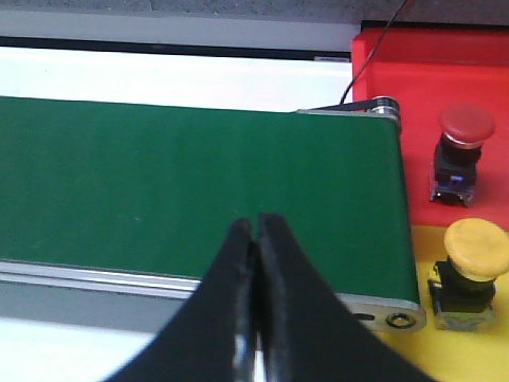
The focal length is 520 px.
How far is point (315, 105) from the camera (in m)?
0.517
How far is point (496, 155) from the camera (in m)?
0.455
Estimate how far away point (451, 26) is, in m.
0.537
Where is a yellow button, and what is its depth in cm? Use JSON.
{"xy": [479, 249], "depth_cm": 29.6}
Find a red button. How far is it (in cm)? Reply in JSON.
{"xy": [468, 123], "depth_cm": 37.5}
